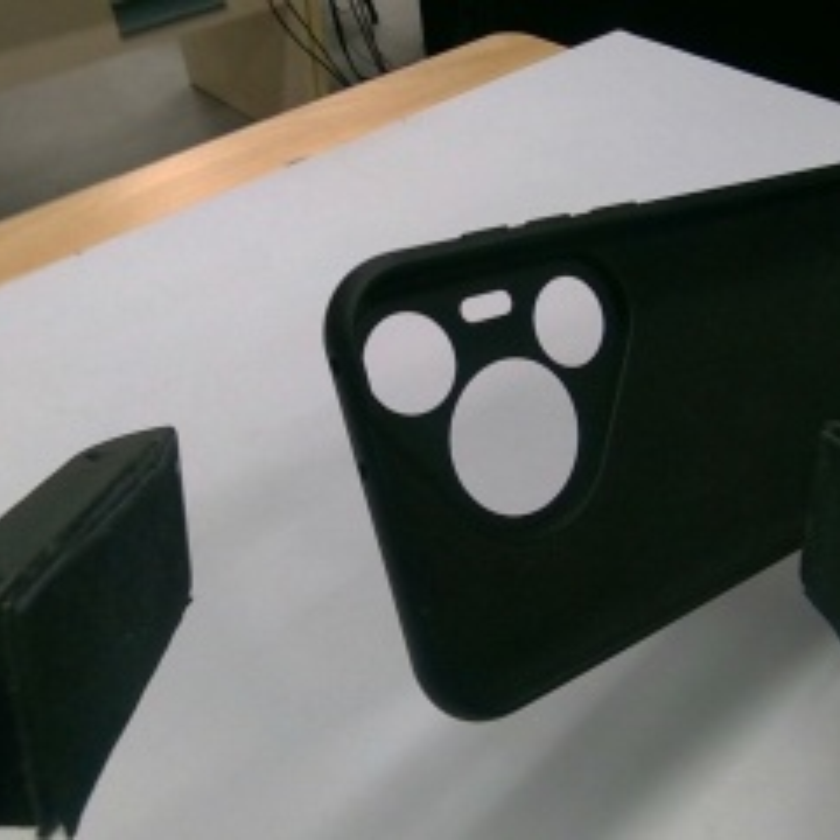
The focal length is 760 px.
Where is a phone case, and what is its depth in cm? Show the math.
Location: (673, 435)
Edge pixels: (617, 206), (715, 597)
Apparent size = √((715 - 617)² + (597 - 206)²) = 403 px
Physical size ≈ 8.3 cm
Distance from the camera = focal length · physical size / apparent size = 760 · 8.3 / 403 = 15.7 cm
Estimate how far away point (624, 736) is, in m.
0.198
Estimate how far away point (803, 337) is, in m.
0.176
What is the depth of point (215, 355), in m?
0.306
